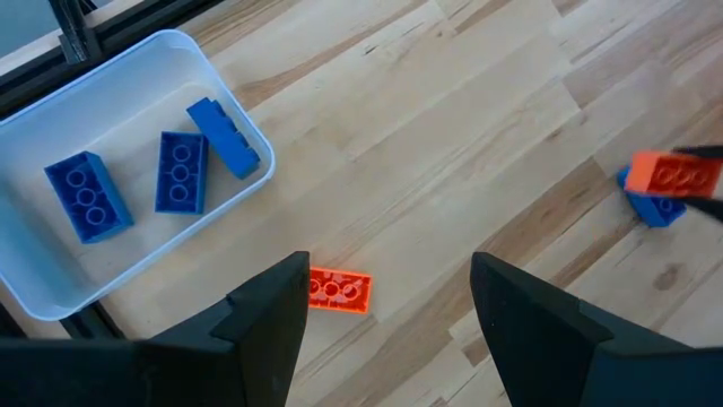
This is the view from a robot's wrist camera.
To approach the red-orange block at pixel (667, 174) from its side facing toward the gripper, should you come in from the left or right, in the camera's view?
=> left
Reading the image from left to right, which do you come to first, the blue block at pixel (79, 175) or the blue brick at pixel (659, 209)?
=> the blue block
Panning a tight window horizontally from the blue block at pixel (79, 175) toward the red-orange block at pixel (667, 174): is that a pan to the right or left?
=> right
